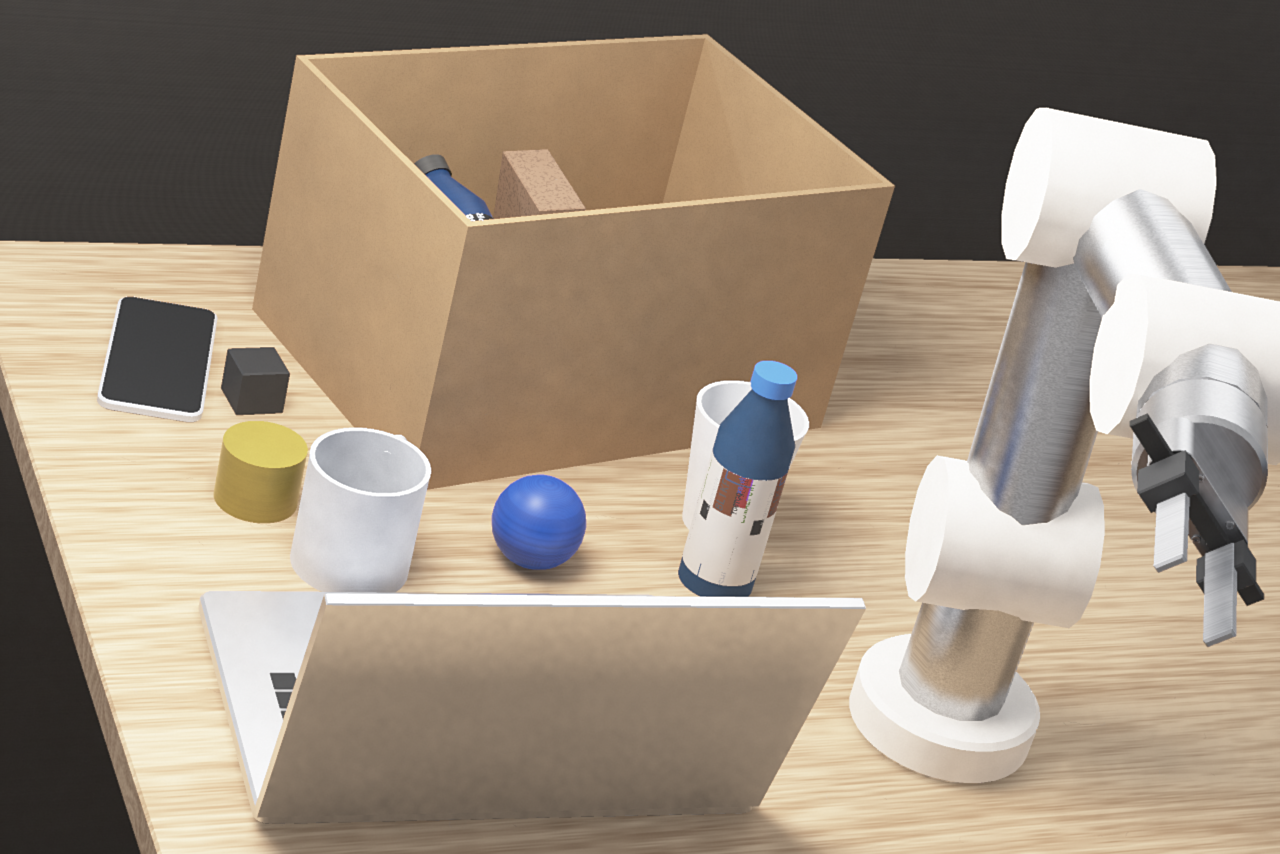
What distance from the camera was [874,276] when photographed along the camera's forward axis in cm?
243.3

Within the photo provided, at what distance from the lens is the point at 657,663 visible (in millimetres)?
1593

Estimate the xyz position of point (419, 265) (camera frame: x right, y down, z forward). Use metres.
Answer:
(-0.155, -0.114, 1.916)

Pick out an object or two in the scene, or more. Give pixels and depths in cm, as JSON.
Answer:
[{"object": "laptop", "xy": [515, 700], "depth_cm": 158.9}, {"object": "bottle", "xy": [741, 488], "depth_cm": 188.8}]

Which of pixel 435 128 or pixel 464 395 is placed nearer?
pixel 464 395

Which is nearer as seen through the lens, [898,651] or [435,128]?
[898,651]

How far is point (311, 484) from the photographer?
1.817m

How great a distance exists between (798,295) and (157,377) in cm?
48.6

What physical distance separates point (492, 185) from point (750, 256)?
0.889 feet

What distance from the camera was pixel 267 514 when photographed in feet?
6.197

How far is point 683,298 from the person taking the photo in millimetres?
2011

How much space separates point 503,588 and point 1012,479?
37.5cm

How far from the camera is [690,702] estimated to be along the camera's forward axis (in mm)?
1631

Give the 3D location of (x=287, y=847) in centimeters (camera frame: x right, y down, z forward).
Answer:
(-20.9, 24.9, 161.4)

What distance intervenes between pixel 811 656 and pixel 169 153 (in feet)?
3.343

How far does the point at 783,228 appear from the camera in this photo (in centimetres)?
202.9

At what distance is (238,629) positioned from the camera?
5.784ft

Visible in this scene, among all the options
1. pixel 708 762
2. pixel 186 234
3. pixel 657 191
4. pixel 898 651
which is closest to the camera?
pixel 708 762
